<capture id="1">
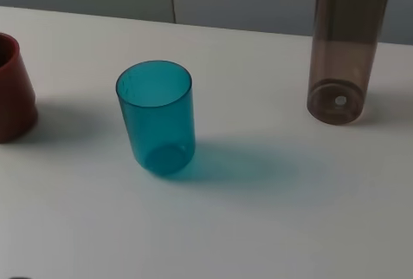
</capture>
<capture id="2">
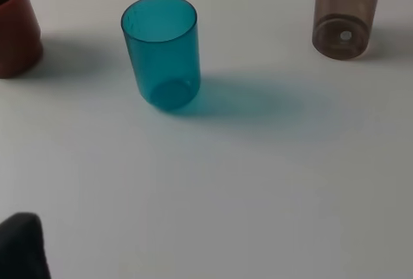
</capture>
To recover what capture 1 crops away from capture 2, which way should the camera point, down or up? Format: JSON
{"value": "down"}
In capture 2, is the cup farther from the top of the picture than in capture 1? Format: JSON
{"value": "no"}
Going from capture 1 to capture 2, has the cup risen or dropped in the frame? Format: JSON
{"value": "risen"}
